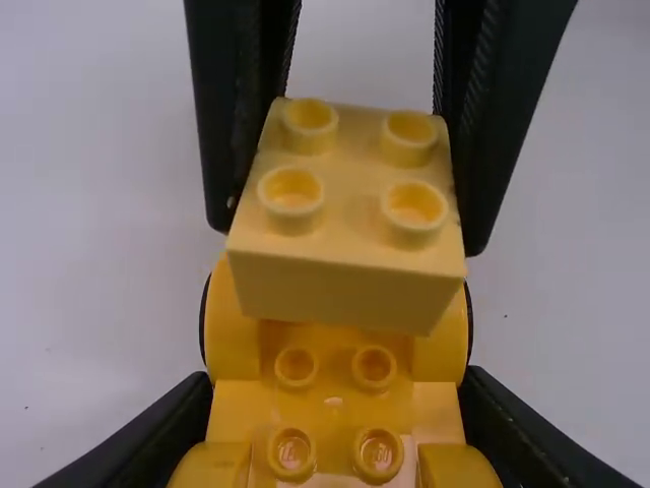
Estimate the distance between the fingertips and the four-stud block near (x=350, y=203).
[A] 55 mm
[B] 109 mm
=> A
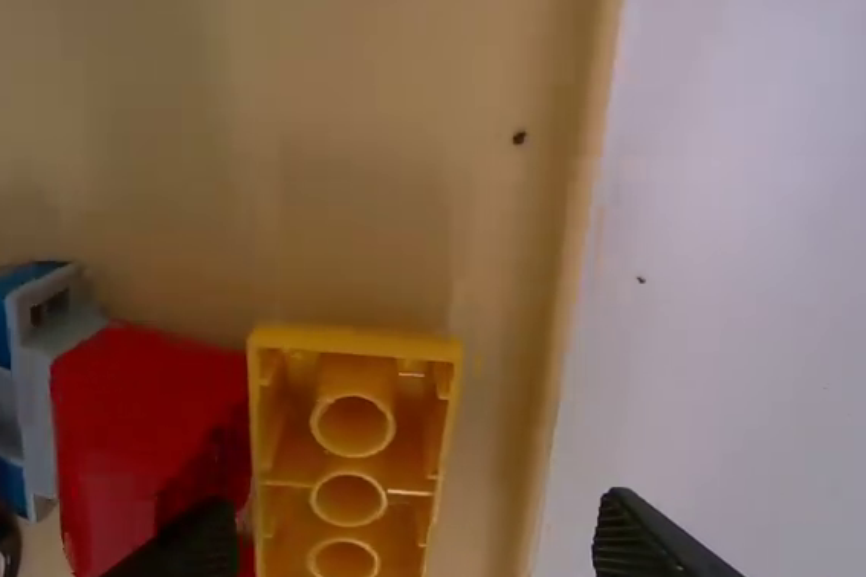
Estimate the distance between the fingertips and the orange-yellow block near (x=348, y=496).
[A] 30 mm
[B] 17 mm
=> B
